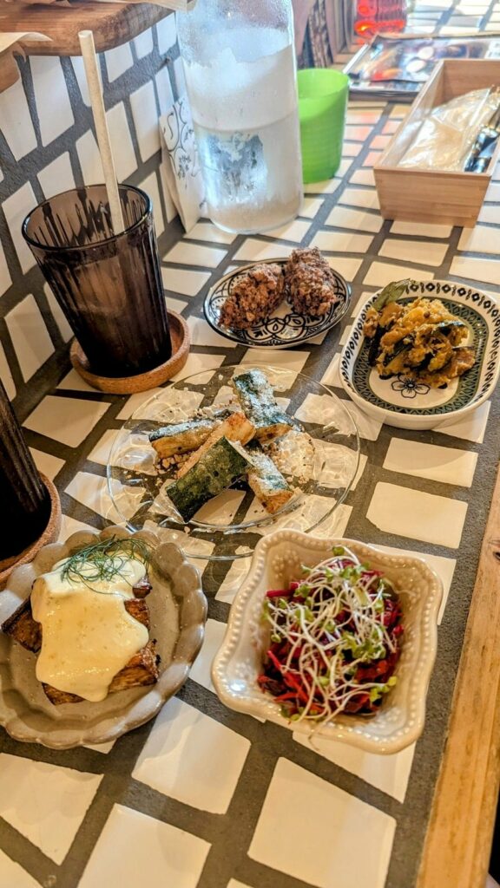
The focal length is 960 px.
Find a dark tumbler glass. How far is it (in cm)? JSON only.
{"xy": [104, 277], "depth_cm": 63.6}
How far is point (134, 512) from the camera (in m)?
0.59
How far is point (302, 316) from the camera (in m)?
0.71
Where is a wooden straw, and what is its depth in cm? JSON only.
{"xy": [101, 127], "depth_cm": 58.7}
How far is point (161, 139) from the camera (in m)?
0.80
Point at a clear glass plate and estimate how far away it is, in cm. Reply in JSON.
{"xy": [236, 503], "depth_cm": 59.0}
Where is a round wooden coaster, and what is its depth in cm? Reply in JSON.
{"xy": [141, 377], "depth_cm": 68.8}
